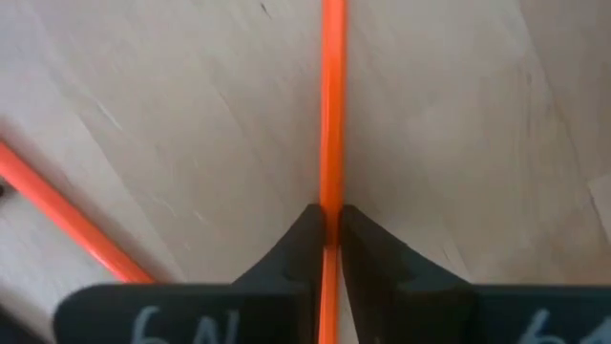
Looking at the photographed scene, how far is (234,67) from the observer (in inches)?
3.82

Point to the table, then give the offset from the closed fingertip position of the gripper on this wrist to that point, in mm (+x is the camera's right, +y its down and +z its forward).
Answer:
[458,114], offset (38, -36, -12)

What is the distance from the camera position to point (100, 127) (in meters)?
0.103

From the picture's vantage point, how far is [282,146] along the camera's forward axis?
0.101 metres

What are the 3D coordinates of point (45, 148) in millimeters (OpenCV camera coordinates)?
(-89, -8, 105)

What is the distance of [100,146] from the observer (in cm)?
10.4

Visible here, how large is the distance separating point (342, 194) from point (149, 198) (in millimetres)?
67

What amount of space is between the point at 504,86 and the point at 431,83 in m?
0.023

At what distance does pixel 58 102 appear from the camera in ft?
0.334

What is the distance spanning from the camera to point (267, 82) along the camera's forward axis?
0.320ft

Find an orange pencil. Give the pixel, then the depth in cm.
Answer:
(332,105), 9.4 cm

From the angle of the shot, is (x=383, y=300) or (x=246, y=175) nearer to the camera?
(x=383, y=300)

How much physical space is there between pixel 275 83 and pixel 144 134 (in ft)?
0.154

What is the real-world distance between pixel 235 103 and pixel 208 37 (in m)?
0.021

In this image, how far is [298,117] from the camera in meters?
0.099

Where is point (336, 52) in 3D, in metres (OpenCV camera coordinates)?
(0.010, -0.035, 0.092)

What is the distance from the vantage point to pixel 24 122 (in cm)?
10.3

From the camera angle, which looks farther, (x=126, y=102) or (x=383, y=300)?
(x=126, y=102)
